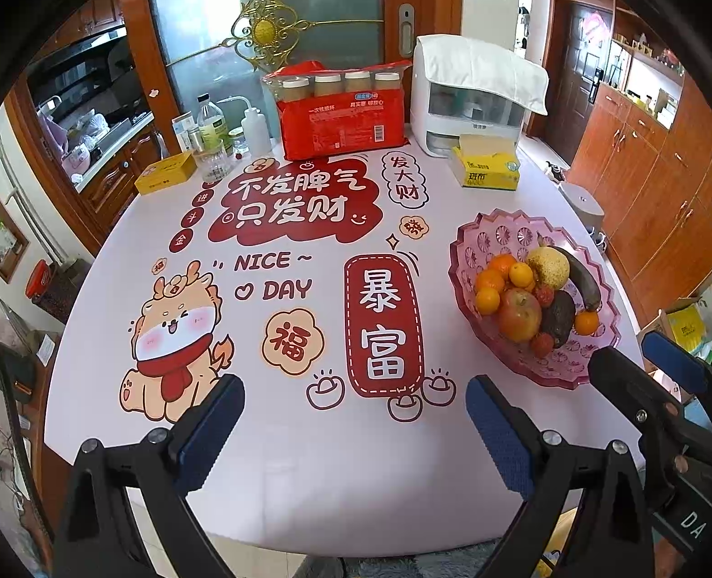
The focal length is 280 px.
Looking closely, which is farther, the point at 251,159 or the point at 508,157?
the point at 251,159

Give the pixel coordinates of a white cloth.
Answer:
(308, 447)

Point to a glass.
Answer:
(214, 165)

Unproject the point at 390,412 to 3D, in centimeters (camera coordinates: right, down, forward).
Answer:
(3.9, 13.7, 29.0)

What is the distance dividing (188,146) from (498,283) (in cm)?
85.6

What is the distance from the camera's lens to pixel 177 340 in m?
0.346

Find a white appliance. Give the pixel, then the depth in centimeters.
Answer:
[467,101], 45.9 centimeters

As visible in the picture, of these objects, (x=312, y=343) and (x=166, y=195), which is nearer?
(x=312, y=343)

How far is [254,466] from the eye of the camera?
25.4cm

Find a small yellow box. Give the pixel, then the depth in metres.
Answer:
(165, 174), 0.576 metres

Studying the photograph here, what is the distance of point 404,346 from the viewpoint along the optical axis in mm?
336

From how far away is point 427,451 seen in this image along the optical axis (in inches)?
10.30

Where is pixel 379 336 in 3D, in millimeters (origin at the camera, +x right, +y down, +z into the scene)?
(29, 59, 345)

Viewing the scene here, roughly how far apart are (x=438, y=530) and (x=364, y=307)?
295mm

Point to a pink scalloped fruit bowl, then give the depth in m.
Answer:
(472, 247), 0.360 m

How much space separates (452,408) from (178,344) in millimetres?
379

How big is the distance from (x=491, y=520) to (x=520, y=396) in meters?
0.160

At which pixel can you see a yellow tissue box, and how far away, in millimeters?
(485,172), 484 millimeters

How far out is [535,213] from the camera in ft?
1.574

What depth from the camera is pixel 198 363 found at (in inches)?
12.86

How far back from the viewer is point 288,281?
0.399 m

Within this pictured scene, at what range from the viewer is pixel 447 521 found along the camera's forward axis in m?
0.211

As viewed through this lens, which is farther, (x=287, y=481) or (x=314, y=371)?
(x=314, y=371)
